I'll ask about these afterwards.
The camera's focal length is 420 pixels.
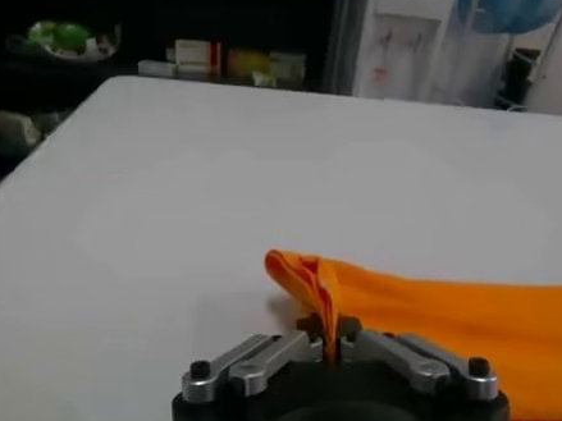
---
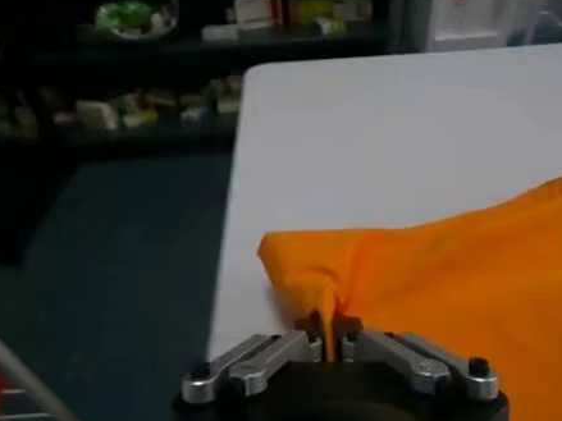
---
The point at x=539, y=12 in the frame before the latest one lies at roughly 4 feet from the camera.
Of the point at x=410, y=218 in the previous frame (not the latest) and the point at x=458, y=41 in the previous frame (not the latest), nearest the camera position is the point at x=410, y=218 in the previous frame (not the latest).
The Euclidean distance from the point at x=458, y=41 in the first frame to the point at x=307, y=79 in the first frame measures 2 feet.
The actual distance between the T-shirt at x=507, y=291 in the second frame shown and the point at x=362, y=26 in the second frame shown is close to 5 feet.
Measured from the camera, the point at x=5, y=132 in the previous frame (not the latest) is 6 feet away.
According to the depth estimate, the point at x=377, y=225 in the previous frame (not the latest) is 1 foot from the camera.
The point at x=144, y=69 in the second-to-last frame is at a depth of 5 feet.
